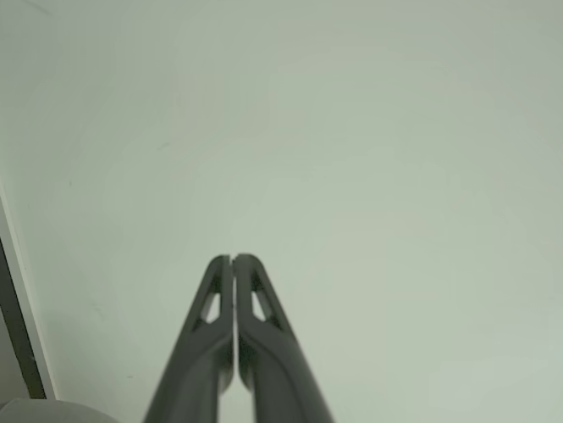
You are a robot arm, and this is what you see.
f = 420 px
distance camera to point (x=401, y=172)	72.9 centimeters
point (x=464, y=170) distance from viewpoint	73.4 centimeters
3D distance between point (x=464, y=170) and point (x=554, y=258)	26.5 centimeters
camera depth of point (x=554, y=258)	81.4 centimeters
point (x=52, y=165) observed depth	66.7 centimeters
